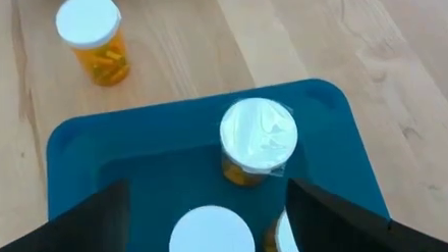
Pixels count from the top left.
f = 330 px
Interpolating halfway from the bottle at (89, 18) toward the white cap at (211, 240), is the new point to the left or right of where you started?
Right.
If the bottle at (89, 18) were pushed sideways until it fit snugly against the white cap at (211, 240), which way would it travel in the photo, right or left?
Right.
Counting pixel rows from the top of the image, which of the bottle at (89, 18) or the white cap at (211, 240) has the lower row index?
The bottle.
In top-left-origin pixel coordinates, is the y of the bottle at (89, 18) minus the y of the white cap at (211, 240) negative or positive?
Negative.
